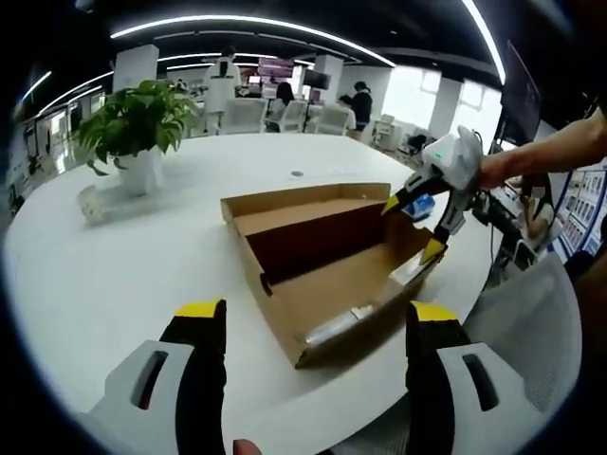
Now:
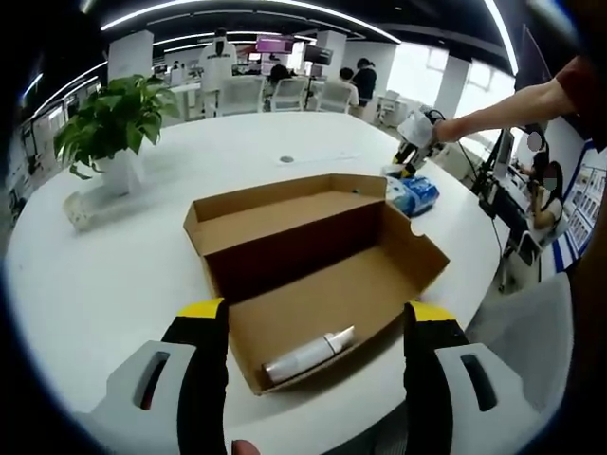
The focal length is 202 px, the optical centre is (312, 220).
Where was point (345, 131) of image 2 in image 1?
[346, 151]
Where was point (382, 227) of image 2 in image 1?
[387, 228]
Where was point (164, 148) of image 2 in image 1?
[177, 158]
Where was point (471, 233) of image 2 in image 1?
[466, 237]
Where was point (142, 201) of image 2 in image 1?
[159, 202]
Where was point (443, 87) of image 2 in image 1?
[436, 109]
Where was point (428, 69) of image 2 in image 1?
[421, 92]
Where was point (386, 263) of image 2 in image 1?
[392, 258]
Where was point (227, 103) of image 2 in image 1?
[229, 124]
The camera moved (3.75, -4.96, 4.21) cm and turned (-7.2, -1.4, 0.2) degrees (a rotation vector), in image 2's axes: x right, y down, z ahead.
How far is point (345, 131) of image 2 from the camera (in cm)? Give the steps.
In image 1: (346, 151)
Lens distortion: too large to triangulate
Depth ≈ 87.3 cm
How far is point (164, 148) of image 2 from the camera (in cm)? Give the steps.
In image 1: (177, 158)
Lens distortion: too large to triangulate
Depth ≈ 55.5 cm
